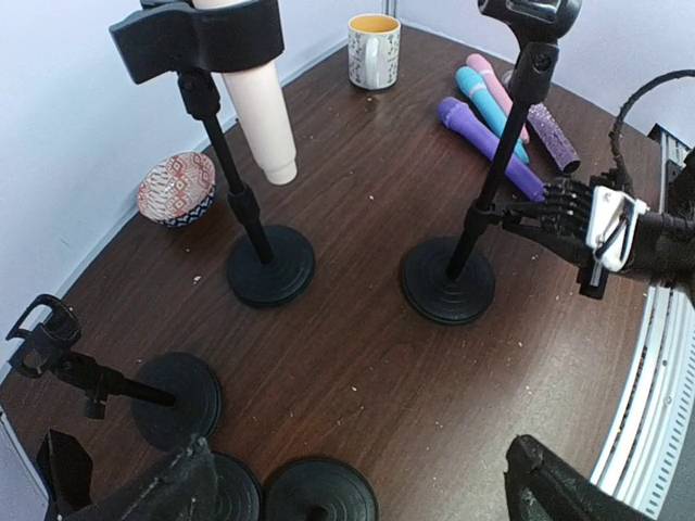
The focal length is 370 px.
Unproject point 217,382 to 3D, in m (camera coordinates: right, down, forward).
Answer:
(-0.150, 0.119, 0.362)

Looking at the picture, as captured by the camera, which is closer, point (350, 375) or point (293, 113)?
point (350, 375)

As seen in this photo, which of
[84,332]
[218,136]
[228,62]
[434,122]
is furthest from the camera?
[434,122]

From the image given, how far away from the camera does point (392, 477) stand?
0.326 metres

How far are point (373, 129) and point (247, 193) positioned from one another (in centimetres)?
31.6

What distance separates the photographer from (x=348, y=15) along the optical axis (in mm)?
684

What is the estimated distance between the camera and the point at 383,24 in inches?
21.11

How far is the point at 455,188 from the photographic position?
0.493 metres

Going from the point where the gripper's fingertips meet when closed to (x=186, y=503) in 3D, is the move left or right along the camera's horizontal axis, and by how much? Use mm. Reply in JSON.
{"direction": "left", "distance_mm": 46}

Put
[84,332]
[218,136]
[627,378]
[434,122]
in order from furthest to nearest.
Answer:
[434,122]
[84,332]
[627,378]
[218,136]

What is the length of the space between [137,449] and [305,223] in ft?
1.151

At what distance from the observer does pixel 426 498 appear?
31.4cm

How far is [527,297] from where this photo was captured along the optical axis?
0.414 m

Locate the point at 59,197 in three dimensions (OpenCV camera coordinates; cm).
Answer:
(-41.0, -10.3, 38.1)

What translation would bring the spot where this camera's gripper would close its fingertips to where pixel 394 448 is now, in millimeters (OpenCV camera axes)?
(37, 126, 247)

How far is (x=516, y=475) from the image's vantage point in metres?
0.085

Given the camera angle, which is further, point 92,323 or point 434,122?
point 434,122

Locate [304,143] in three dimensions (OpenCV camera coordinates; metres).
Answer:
(-0.082, -0.198, 0.538)

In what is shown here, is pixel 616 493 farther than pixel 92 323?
No

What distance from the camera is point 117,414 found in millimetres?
350

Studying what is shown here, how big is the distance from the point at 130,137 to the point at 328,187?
1.010ft

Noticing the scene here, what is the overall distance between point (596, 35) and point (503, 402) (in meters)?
0.735

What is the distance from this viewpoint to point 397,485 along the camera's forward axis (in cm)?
32.2

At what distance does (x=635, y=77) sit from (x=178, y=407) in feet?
3.209

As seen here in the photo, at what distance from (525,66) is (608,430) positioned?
395mm

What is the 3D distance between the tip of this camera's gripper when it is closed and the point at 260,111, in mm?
200

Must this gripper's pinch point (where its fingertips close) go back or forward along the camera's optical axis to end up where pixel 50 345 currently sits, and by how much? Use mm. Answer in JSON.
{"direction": "forward", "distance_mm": 65}
